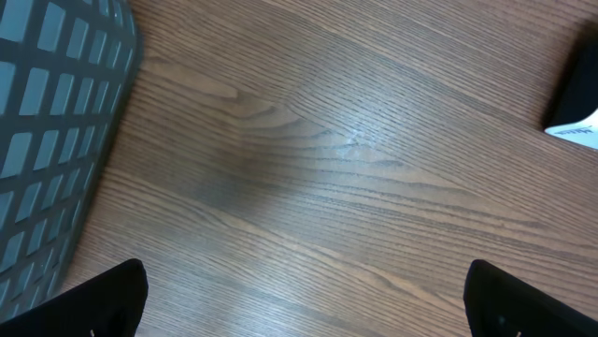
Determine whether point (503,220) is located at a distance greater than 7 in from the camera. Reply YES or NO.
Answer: YES
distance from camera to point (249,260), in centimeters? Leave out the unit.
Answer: 33.2
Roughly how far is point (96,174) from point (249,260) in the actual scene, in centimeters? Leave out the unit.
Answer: 17.4
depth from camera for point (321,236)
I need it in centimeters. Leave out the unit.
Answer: 33.3
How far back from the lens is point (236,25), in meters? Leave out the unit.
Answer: 0.296
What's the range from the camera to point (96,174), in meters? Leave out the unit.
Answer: 0.289
